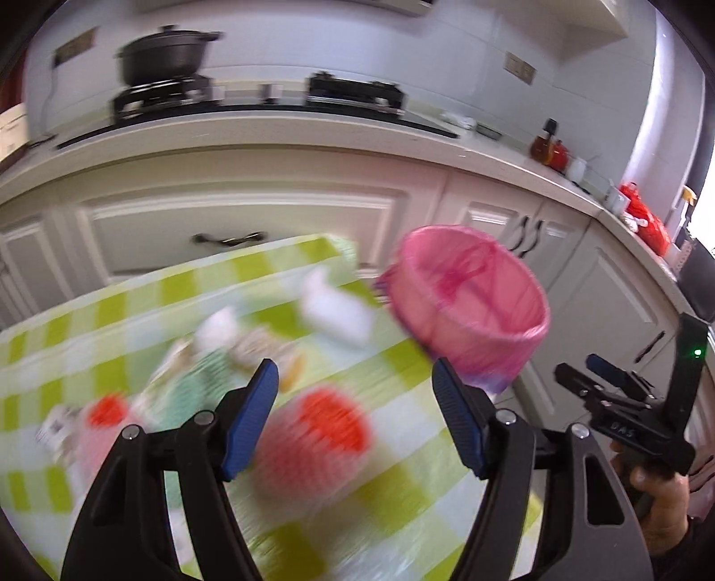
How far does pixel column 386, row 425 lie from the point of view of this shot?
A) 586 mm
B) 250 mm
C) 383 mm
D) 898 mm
B
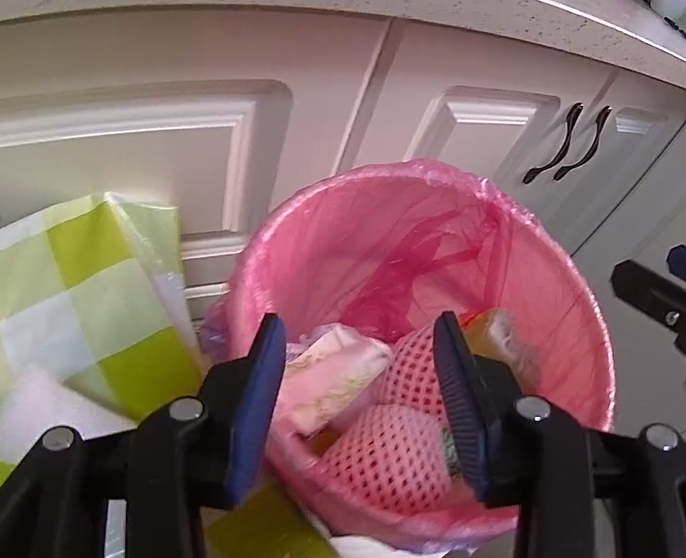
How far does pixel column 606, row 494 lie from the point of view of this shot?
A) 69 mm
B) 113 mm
A
